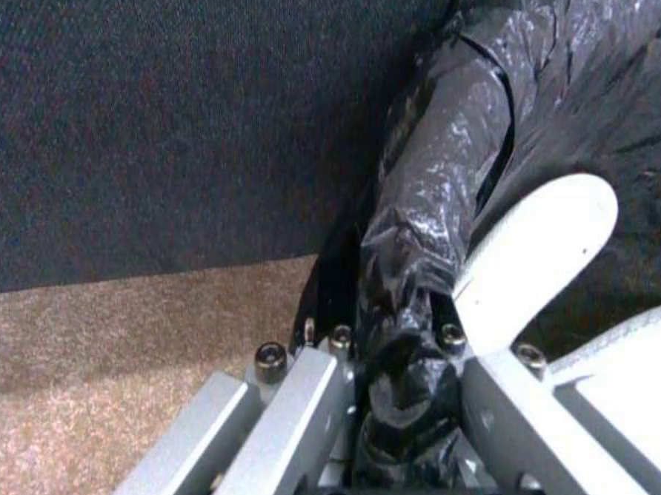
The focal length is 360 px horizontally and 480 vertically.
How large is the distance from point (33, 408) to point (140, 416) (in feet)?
0.307

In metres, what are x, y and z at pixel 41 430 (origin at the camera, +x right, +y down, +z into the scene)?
(-0.268, 0.128, 0.346)

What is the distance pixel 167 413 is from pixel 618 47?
40.6 cm

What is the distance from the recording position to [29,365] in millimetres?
363

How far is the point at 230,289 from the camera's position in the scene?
432 millimetres

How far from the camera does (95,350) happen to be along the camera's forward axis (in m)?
0.379

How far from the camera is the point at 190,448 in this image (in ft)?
0.230

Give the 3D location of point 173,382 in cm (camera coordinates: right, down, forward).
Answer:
(-16.2, 10.5, 38.4)

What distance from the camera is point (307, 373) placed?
8.4 cm

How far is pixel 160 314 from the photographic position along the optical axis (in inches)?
15.93

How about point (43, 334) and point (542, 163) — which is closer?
point (542, 163)

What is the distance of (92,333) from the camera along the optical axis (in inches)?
15.12

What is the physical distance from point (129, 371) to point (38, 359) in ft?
0.275

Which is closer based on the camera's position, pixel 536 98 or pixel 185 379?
pixel 536 98

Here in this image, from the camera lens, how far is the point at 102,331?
387 millimetres

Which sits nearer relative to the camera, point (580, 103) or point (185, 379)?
point (580, 103)

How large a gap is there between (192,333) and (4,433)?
170 mm

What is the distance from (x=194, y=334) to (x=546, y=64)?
1.234 feet

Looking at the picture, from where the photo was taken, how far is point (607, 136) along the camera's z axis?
162 millimetres

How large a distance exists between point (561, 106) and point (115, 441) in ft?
1.340

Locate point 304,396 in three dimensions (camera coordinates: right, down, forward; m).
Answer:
(-0.005, 0.024, 0.078)
